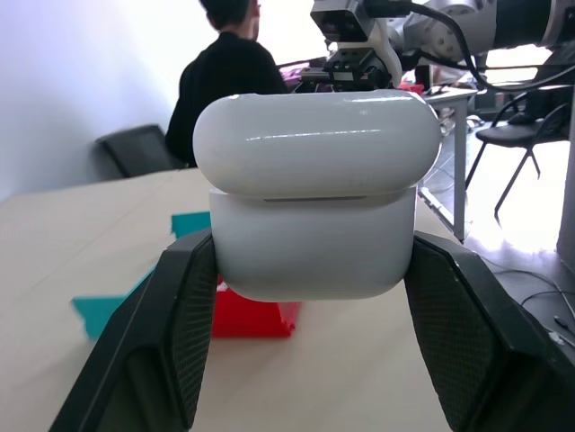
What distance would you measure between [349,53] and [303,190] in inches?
11.30

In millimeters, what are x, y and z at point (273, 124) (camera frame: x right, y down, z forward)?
(-3, -20, 76)

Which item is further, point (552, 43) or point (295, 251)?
point (552, 43)

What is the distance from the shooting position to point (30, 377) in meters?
0.235

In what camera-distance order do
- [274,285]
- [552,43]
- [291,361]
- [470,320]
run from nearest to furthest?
[470,320] → [274,285] → [291,361] → [552,43]

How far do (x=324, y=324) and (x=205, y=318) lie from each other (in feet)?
0.586

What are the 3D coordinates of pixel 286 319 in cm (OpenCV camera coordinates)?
(0.0, 6.6, 23.0)

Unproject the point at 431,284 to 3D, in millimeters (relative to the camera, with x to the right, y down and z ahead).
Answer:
(33, 15, 81)

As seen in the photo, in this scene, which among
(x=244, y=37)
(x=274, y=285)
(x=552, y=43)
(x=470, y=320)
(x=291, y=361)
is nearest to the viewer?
(x=470, y=320)

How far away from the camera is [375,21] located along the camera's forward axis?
30.1 centimetres

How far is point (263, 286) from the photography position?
0.088m

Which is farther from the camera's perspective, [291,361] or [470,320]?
[291,361]

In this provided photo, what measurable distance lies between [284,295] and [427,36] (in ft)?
1.089

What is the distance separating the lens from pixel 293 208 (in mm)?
82

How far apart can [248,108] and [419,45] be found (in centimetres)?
32.5

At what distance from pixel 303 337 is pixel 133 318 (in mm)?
188

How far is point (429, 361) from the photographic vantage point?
81mm

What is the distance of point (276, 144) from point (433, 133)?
0.034 m

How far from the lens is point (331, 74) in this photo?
326 mm

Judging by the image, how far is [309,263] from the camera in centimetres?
8.4

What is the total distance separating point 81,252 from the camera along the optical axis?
0.452m

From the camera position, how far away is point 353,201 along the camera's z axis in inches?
3.17

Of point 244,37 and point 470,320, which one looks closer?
point 470,320
